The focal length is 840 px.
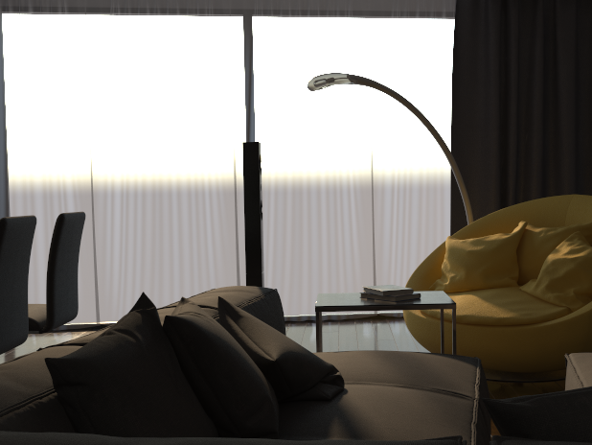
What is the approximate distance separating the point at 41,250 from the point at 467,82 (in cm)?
354

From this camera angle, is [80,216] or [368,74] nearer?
[80,216]

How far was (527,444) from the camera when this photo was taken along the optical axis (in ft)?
3.67

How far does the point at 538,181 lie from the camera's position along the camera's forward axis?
21.3 ft

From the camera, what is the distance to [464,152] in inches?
255

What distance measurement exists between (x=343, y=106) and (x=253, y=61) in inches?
31.1

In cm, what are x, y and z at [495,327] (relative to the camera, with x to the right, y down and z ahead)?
(105, 55, 435)

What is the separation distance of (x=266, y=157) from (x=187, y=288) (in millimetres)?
1209

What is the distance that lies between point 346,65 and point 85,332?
291 cm

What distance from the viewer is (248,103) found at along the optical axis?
6.78 meters

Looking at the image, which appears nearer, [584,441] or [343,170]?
[584,441]

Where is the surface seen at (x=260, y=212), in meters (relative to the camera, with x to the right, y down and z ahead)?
(-0.16, -0.04, 3.76)

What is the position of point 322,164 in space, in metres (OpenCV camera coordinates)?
(0.22, -0.46, 6.77)

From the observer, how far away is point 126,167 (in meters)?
6.70

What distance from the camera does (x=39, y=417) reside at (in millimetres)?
1634

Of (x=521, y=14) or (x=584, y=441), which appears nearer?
(x=584, y=441)

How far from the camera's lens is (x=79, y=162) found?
669 centimetres

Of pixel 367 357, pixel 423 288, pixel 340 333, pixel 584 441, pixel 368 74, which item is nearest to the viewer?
pixel 584 441

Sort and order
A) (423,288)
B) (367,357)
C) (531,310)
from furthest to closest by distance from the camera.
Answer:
(423,288), (531,310), (367,357)

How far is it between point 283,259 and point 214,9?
6.67ft

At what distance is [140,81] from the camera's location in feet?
21.9

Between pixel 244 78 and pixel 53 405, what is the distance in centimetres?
526

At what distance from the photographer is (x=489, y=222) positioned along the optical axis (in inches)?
214
